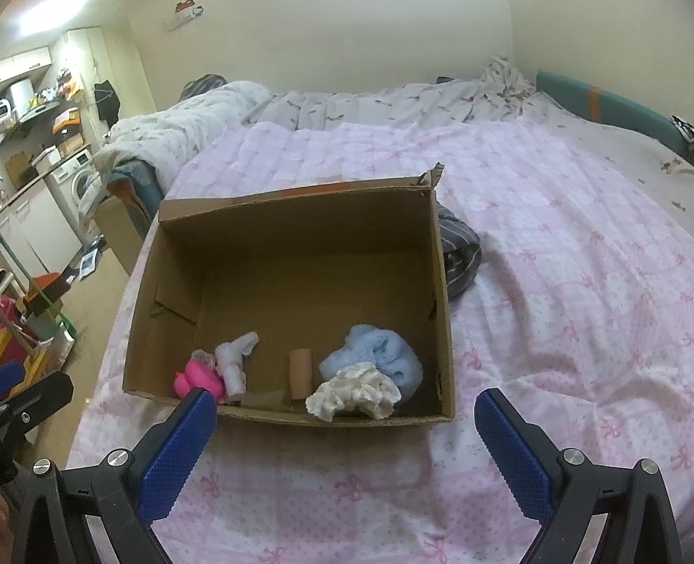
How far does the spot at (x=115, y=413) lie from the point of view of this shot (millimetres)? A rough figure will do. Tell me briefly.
Looks like 281 millimetres.

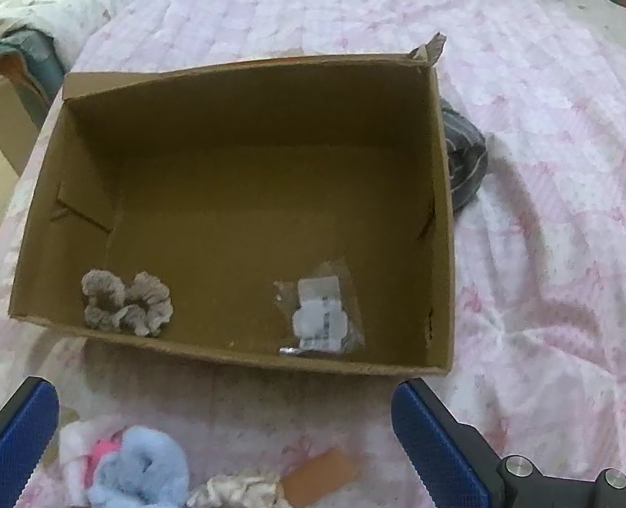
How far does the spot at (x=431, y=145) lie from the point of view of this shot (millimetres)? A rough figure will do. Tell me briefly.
Looks like 237 millimetres.

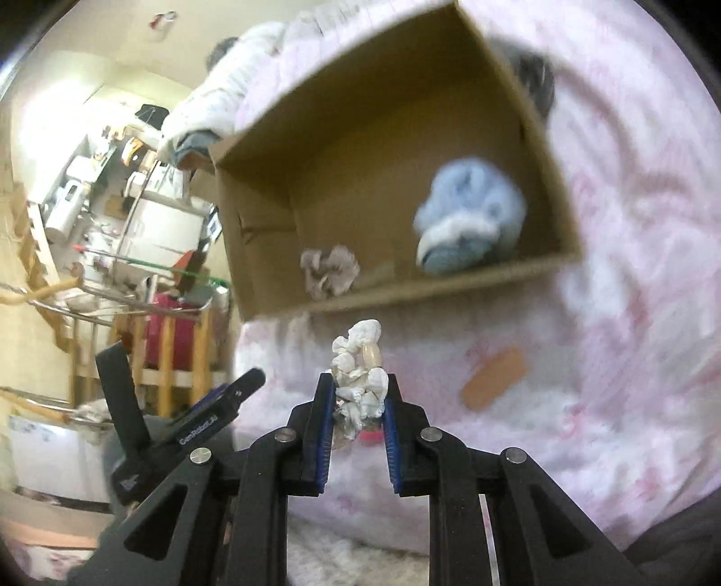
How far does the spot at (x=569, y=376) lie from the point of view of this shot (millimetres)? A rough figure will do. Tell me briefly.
Looks like 136 millimetres.

